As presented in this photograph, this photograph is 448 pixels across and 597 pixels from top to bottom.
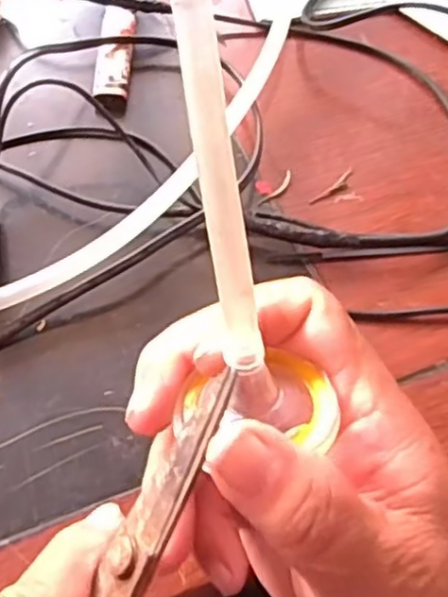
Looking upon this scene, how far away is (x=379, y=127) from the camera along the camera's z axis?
37.9 centimetres

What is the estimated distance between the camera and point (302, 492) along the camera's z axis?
0.620 feet

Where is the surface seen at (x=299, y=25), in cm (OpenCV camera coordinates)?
(4.3, -15.4, 38.7)

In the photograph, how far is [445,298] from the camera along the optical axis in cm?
33.5

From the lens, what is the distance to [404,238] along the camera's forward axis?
0.345 meters

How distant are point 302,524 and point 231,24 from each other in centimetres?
30.6

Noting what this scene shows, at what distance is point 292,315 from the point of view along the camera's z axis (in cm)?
22.4

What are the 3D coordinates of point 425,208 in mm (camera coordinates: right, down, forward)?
(97, -46, 355)

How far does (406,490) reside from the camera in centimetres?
21.6

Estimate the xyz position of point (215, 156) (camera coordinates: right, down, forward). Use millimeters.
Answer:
(-2, -37, 178)

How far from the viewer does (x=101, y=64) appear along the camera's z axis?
37.3cm

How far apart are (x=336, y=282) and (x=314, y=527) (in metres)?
0.161

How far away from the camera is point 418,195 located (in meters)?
0.359

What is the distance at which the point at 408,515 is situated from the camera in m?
0.216
